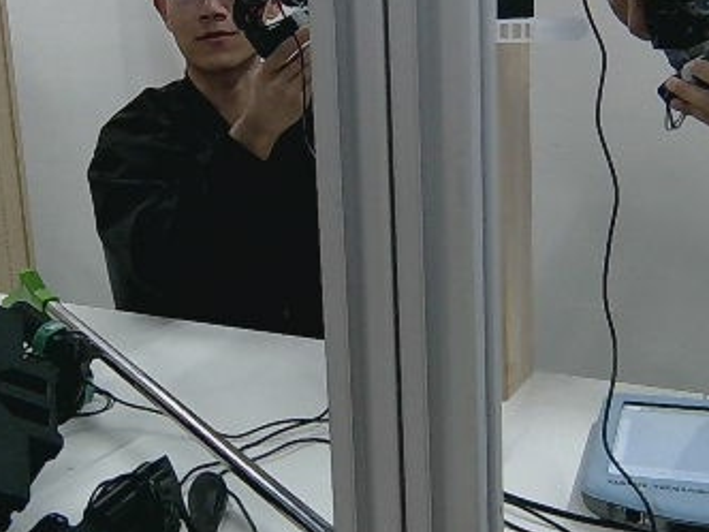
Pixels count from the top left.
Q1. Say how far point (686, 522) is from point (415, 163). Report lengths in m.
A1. 0.545 m

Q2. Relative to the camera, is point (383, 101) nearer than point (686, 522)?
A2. Yep

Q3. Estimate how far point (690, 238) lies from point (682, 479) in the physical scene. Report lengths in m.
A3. 1.478 m

